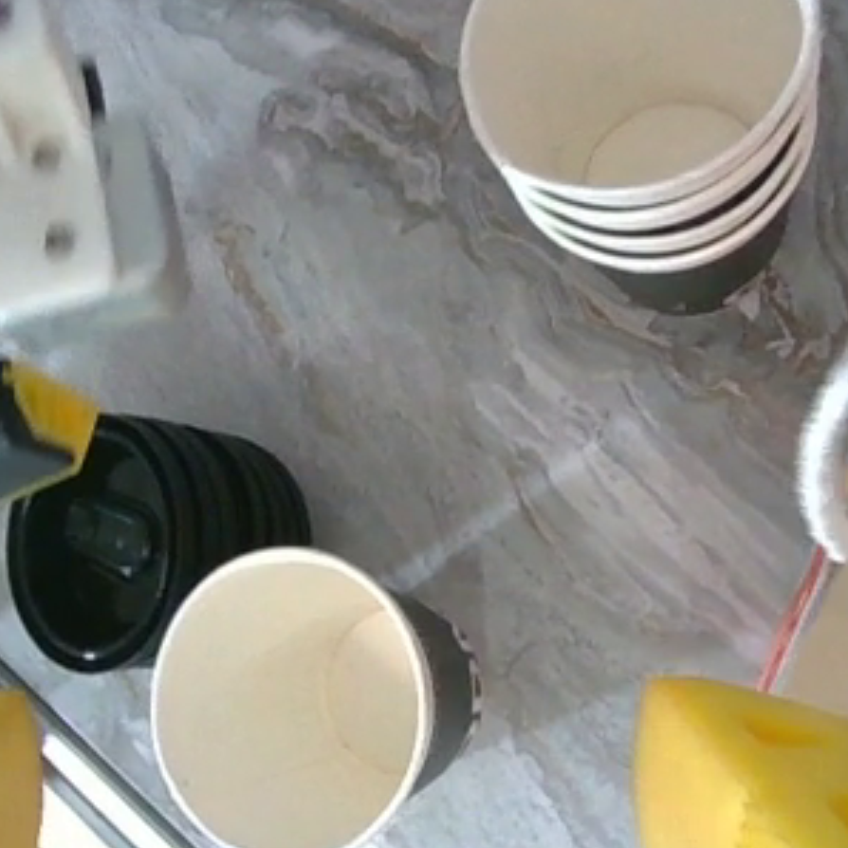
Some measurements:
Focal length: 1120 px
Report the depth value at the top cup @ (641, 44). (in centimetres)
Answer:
34.3
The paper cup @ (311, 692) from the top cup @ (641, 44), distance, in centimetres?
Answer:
25.9
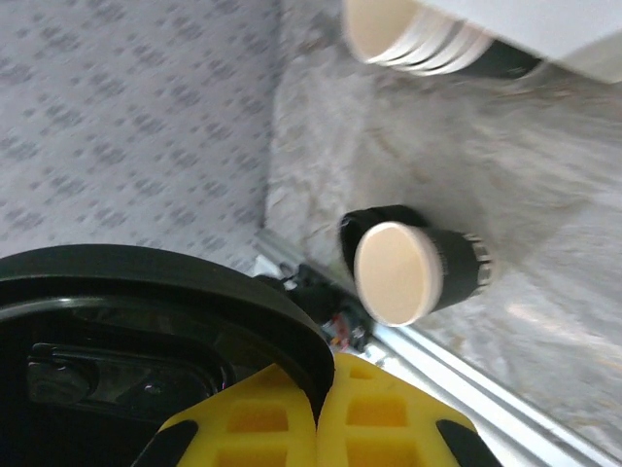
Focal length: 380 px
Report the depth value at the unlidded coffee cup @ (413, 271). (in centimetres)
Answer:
30.1
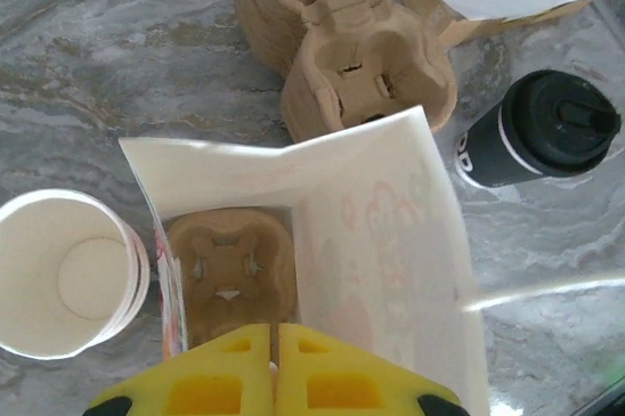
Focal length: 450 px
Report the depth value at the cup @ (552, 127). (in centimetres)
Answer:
33.5
